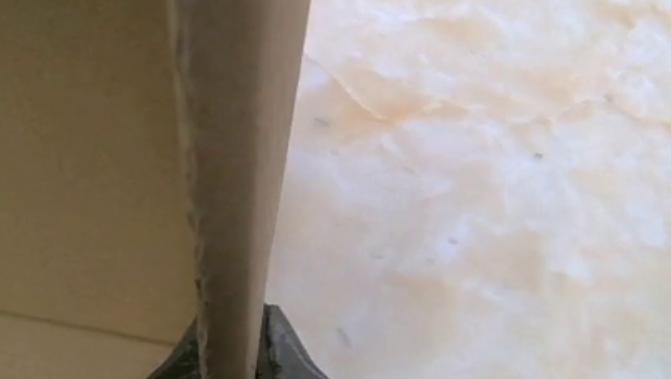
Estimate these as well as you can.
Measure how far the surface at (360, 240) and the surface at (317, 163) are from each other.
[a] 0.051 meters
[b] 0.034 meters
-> b
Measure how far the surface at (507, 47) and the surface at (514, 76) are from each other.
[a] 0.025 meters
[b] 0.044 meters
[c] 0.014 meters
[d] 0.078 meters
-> c
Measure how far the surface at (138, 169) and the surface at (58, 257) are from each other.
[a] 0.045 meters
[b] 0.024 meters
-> a
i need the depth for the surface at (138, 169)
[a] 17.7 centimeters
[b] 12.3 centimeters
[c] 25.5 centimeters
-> a
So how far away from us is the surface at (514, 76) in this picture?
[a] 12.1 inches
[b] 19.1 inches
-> a
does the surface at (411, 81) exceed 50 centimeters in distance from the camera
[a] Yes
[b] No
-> b
